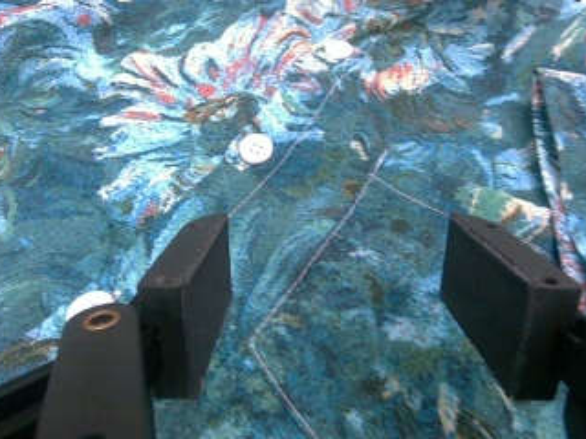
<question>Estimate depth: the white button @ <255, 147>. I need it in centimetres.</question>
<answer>about 15.7 cm</answer>
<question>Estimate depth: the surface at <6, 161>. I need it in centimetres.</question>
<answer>about 15.6 cm</answer>
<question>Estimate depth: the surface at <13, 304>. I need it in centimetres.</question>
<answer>about 12.1 cm</answer>
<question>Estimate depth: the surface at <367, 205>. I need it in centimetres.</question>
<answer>about 14.1 cm</answer>
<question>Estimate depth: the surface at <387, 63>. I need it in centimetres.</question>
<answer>about 18.2 cm</answer>
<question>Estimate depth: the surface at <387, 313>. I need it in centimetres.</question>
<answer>about 11.5 cm</answer>
